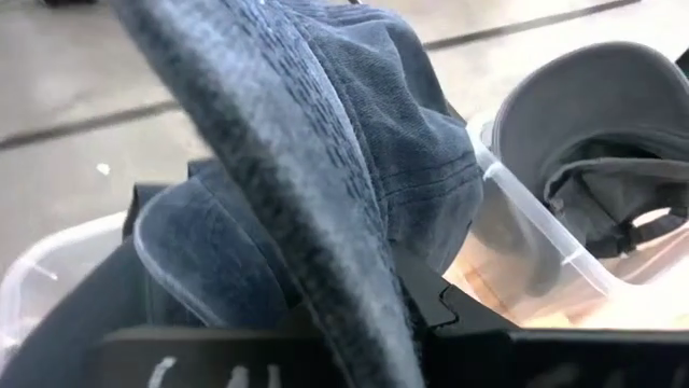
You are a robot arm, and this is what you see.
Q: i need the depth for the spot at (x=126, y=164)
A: about 148.8 centimeters
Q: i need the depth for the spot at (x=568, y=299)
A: about 29.3 centimeters
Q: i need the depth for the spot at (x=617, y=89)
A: about 28.2 centimeters
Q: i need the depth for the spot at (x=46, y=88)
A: about 170.2 centimeters
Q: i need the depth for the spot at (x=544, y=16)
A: about 226.0 centimeters
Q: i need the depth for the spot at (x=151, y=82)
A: about 179.3 centimeters
